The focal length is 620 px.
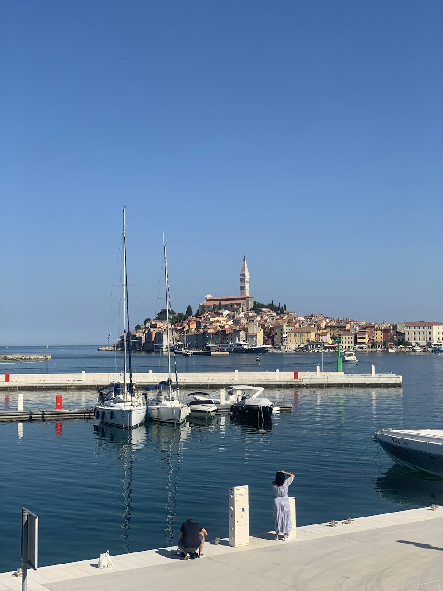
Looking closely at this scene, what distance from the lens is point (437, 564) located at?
33.1ft

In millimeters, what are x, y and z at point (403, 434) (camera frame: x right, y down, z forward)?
(7003, 5343, 23641)

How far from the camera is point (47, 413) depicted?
130 ft

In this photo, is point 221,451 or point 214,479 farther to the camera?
point 221,451

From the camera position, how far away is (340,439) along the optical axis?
31906 millimetres

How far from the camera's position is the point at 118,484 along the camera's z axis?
22016 millimetres

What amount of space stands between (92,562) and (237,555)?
2.55 meters

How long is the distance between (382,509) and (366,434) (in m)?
16.0

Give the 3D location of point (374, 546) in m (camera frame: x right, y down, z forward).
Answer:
(2.78, 4.57, 11.19)

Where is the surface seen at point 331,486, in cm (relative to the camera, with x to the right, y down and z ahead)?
(378, 655, 2111)

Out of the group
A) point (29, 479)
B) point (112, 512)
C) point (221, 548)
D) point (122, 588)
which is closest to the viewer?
point (122, 588)

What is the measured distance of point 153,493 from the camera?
20641 mm

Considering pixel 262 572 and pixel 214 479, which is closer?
pixel 262 572

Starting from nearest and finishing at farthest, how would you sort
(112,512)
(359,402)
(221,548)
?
(221,548) < (112,512) < (359,402)

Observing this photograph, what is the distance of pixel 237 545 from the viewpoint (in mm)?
11414

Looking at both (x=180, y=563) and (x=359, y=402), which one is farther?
(x=359, y=402)

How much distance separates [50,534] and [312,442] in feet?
58.0

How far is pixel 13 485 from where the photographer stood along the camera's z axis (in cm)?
2162

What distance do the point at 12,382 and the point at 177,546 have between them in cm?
5020

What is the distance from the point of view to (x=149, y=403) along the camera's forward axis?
130 ft

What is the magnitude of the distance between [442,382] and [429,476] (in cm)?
5917

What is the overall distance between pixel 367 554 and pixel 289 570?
162 cm

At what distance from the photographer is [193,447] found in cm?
3031
